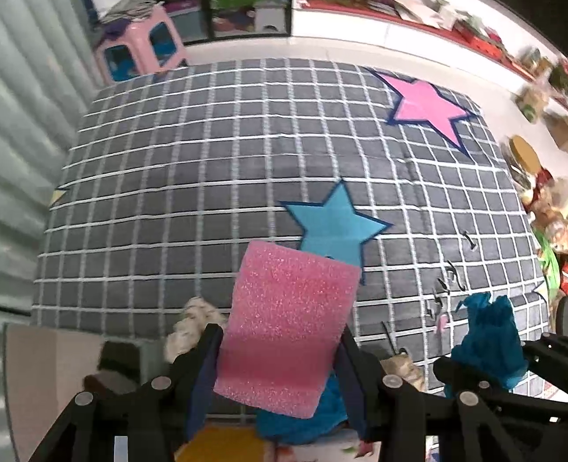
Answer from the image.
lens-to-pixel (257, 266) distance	4 inches.
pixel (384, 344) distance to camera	11 inches.
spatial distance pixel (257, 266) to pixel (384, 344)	9 inches.
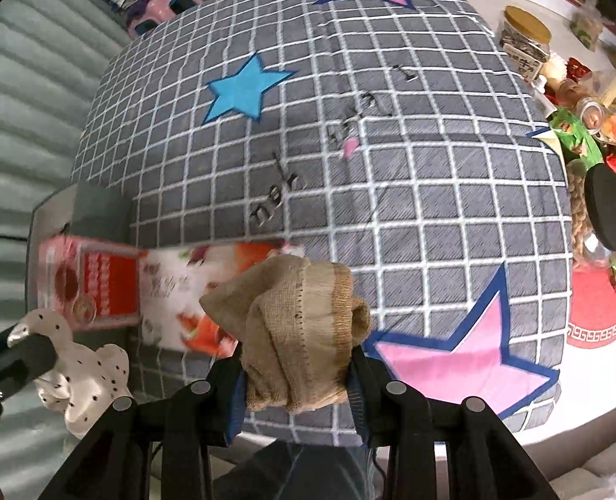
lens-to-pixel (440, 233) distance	9 inches.
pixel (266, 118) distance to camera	11 inches.
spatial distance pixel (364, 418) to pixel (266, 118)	12 inches.
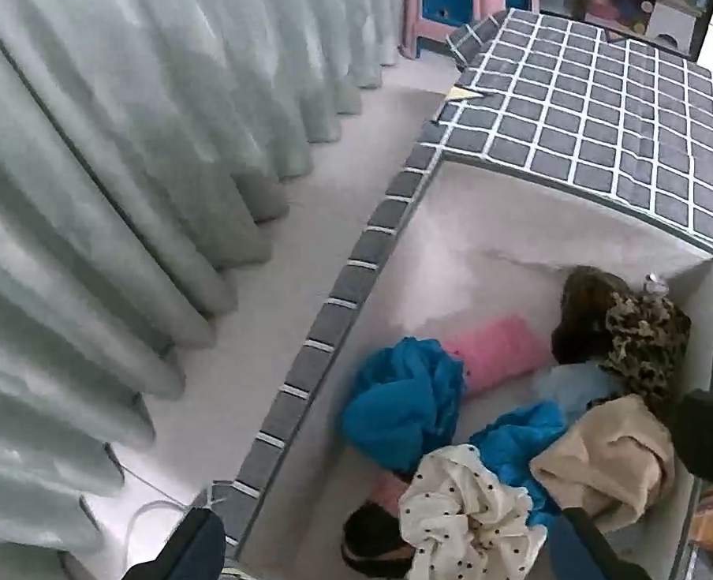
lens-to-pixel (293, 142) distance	46 inches.
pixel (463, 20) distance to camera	54 inches.
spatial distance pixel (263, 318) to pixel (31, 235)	22 inches.
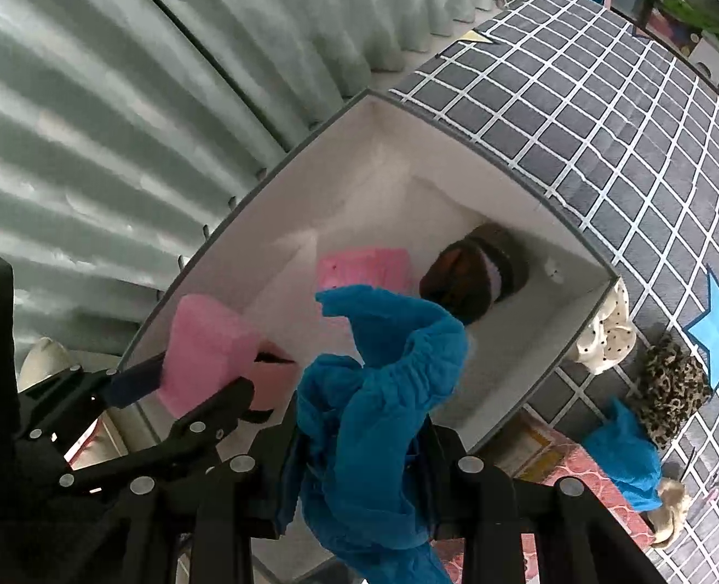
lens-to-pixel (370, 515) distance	3 inches.
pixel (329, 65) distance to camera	31 inches.
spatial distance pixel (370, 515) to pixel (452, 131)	8 inches.
